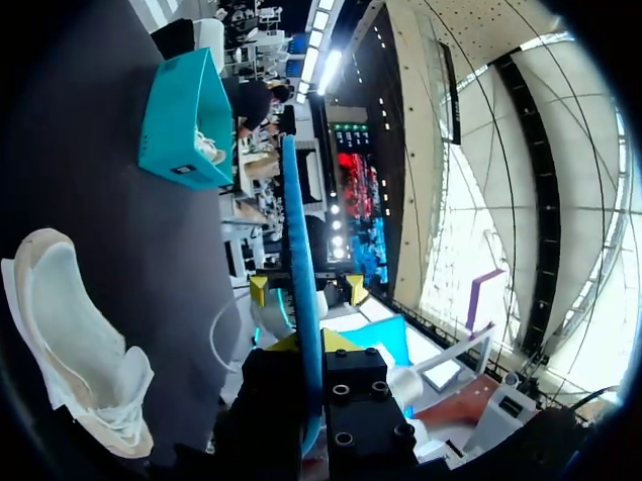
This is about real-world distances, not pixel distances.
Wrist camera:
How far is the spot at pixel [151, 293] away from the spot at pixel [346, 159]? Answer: 6.98 metres.
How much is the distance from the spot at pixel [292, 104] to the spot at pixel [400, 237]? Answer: 5.76 metres.
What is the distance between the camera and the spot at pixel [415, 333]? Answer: 3.65 metres.
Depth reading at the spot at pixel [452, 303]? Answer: 4.40 metres.
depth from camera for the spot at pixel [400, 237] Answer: 6.19 metres.
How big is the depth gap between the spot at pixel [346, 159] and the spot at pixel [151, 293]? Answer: 6.30 metres.
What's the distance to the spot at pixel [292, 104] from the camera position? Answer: 6.32 metres.
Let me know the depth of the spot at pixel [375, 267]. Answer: 6.88 metres.
